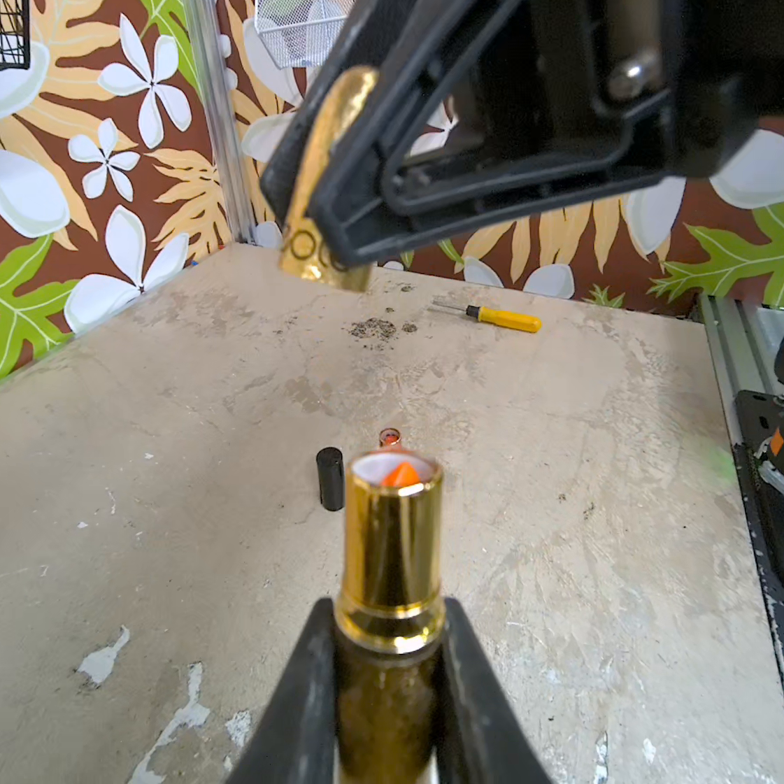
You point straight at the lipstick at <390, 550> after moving 0 millimeters left and 32 millimeters up.
